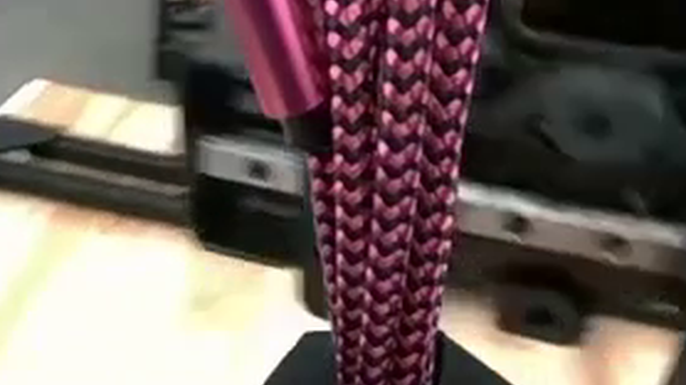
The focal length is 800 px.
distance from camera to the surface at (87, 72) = 104.1 in.
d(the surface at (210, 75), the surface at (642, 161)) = 3.9 in.
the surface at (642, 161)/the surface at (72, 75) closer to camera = The surface at (642, 161).
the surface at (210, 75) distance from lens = 7.4 in.
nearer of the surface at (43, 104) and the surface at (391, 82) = The surface at (391, 82).
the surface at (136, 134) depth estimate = 27.8 in.
